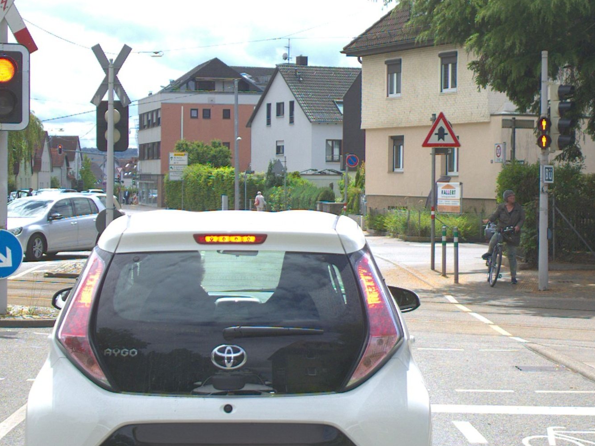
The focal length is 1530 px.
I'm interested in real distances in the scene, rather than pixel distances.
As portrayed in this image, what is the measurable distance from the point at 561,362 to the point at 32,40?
724 centimetres

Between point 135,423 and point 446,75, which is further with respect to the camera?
point 446,75

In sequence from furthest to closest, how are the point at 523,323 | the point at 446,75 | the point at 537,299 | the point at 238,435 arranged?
the point at 446,75 > the point at 537,299 > the point at 523,323 > the point at 238,435

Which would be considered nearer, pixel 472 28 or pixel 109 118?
pixel 472 28

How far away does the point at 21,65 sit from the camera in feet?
58.6

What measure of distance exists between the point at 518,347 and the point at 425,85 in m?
39.0

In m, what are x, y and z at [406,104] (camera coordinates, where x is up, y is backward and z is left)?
(4.38, -57.17, -4.05)

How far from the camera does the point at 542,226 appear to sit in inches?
1183

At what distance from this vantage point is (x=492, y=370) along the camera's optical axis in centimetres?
1474

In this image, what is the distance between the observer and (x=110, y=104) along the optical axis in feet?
101

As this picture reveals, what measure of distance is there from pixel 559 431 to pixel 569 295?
15045 mm

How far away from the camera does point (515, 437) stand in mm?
10208

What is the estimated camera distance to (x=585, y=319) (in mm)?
21990

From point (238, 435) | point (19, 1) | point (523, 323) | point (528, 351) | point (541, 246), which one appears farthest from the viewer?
point (541, 246)

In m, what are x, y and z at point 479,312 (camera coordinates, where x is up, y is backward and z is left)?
(-1.31, -22.59, -2.67)

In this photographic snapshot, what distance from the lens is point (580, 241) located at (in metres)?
29.4

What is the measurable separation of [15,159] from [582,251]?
50582 millimetres

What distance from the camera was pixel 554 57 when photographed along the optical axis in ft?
89.4

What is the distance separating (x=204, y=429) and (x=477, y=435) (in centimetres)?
469

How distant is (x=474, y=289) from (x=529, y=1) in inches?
194

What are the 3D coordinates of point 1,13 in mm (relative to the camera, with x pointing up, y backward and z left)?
(2415, -17742, 3427)

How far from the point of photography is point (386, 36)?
191ft

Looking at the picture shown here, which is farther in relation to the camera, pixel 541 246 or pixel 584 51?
pixel 541 246
